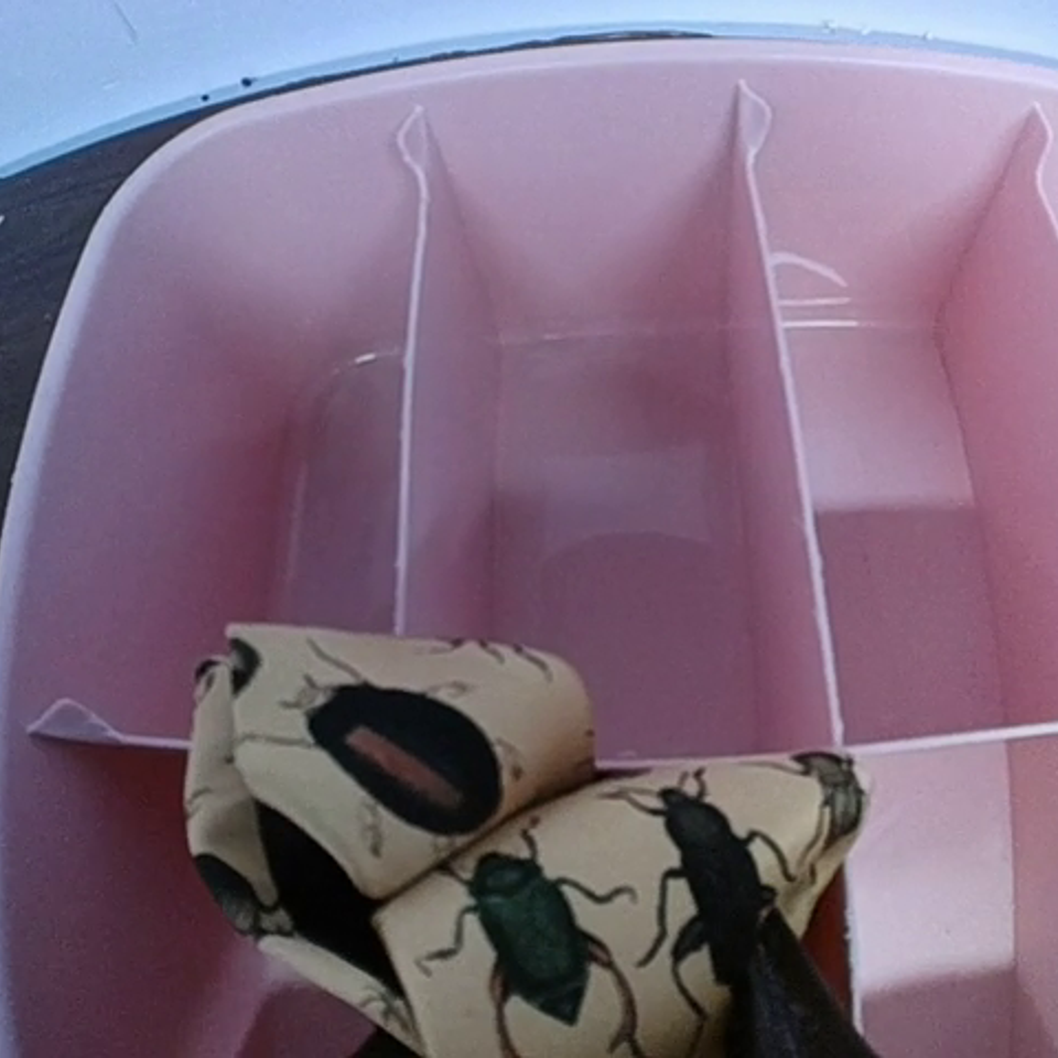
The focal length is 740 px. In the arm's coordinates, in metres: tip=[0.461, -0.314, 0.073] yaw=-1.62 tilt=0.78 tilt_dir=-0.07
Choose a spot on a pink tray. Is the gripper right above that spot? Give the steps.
Pink tray: pixel (832, 395)
Spot straight below the gripper: (616, 929)
Offset right in the image ≈ 0.056 m
Offset up in the image ≈ 0.116 m
Image right, in the arm's axes = (cos(yaw), sin(yaw)) = (cos(-1.62), sin(-1.62)) = (-0.049, -0.999)
Image up, in the arm's axes = (-sin(yaw), cos(yaw)) = (0.999, -0.049)
Move = offset right × image right + offset up × image up = 0.056 × (-0.049, -0.999) + 0.116 × (0.999, -0.049) = (0.113, -0.062) m
New position = tip + move = (0.461, -0.314) + (0.113, -0.062) = (0.574, -0.376) m
Distance to move = √(0.113² + (-0.062)²) = 0.129 m
Lined up (within 0.02 m)? 0.129 ≥ 0.02, so no
